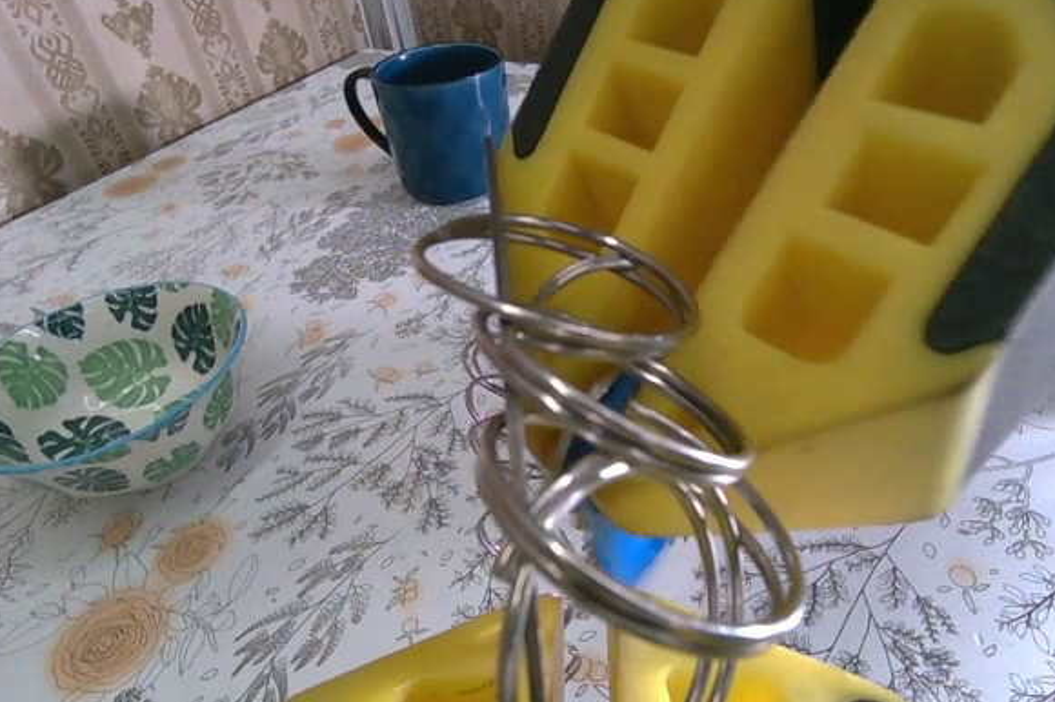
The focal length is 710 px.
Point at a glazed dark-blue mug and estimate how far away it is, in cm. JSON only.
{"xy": [441, 93], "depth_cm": 43.9}
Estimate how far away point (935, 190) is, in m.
0.061
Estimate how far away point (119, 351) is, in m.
0.348
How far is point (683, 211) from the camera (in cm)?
7.4
